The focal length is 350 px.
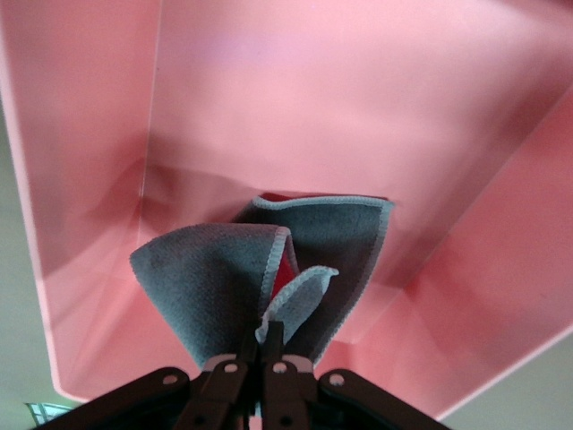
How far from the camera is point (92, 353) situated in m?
0.257

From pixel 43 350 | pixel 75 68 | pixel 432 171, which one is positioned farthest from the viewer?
pixel 43 350

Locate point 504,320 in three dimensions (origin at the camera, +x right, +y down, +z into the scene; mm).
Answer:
(115, 55, 183)

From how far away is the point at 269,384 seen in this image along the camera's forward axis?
10.8 cm

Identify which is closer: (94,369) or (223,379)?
(223,379)

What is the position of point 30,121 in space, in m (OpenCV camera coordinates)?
(-0.092, -0.034, 0.122)

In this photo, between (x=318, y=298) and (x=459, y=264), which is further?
(x=459, y=264)

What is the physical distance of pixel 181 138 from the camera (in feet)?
0.727

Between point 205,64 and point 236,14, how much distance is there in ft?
0.103

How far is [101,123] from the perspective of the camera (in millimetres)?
166

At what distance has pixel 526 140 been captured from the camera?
0.203 m

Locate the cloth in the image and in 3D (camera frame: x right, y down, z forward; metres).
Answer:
(269,279), at (-0.009, 0.030, 0.165)

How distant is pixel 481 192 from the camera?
0.742 ft

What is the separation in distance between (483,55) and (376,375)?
24.2cm

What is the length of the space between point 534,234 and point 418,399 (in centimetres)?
13.0

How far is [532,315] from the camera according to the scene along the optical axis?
0.169m

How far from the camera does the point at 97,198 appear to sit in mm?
190

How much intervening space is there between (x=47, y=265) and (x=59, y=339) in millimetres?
69
